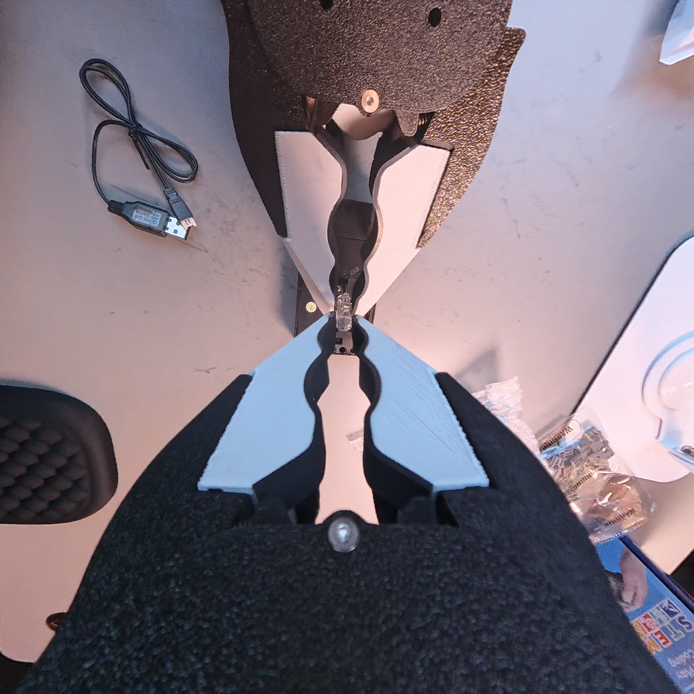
Operator: what is distance of the spot at pixel (433, 395) to the camera
(in centimetres)
Robot: The camera is separated from the spot at pixel (433, 395) by 8.8 centimetres.
Operator: What's the distance from my viewpoint to the spot at pixel (649, 466)? (in centimetres)
Robot: Looking through the camera, the spot at pixel (649, 466) is about 30.5 centimetres away.
Operator: What's the depth of the spot at pixel (261, 343) in this frame? (in centimetres)
Robot: The spot at pixel (261, 343) has a depth from the camera of 23.6 centimetres.
Operator: Need to know the nearer one: the spot at pixel (497, 66) or the spot at pixel (507, 464).
Robot: Of the two, the spot at pixel (497, 66) and the spot at pixel (507, 464), the one nearest the camera is the spot at pixel (507, 464).
